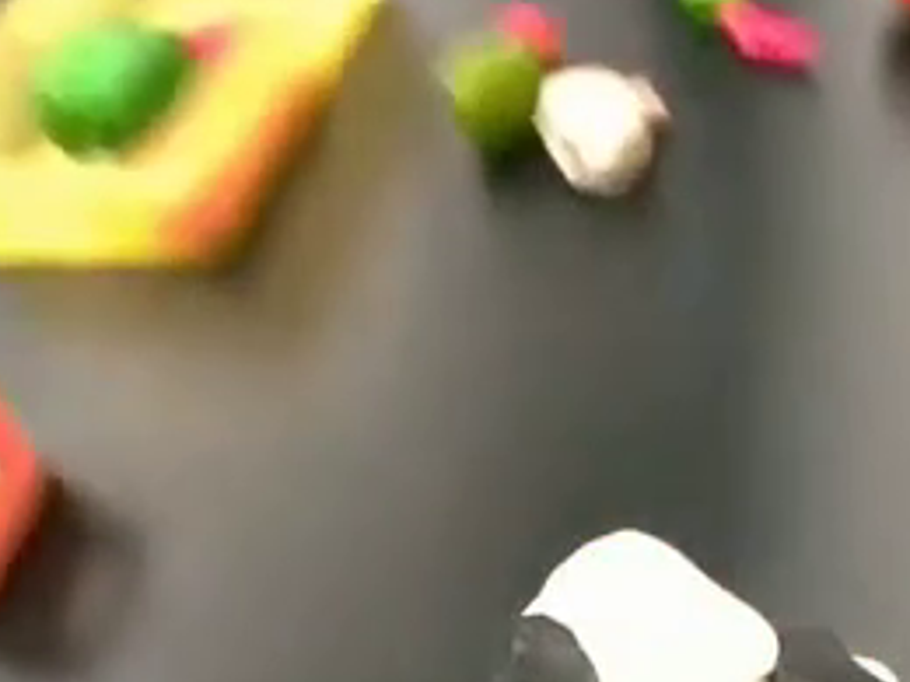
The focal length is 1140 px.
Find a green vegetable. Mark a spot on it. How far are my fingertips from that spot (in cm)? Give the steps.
Where the fingertips would meet: pixel (682, 674), depth ~ 11.0 cm
Green vegetable: pixel (113, 68), depth ~ 55.4 cm
Ahead = object depth - fingertip depth = 55.4 - 11.0 = 44.4 cm
Right of the fingertips ~ -23.8 cm
Down from the fingertips ~ -22.0 cm
Distance = sqrt(ahead**2 + right**2 + down**2) = sqrt(44.4**2 + (-23.8)**2 + (-22.0)**2) = 55.0 cm
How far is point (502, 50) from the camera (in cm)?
52.5
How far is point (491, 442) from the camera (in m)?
0.44
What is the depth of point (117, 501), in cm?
47.5
